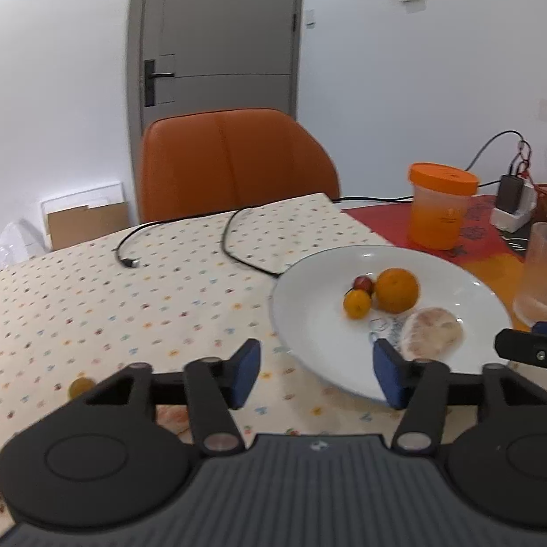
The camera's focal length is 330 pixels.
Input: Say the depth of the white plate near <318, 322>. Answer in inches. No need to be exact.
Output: 11 inches from the camera.
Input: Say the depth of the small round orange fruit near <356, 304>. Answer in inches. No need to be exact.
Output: 11 inches from the camera.
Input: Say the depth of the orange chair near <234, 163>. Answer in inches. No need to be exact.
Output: 26 inches from the camera.
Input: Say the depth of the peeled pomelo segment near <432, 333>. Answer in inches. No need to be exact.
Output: 10 inches from the camera.
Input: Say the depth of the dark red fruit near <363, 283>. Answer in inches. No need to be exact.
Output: 12 inches from the camera.
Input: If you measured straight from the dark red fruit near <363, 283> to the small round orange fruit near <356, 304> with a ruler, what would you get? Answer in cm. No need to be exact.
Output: Just about 3 centimetres.
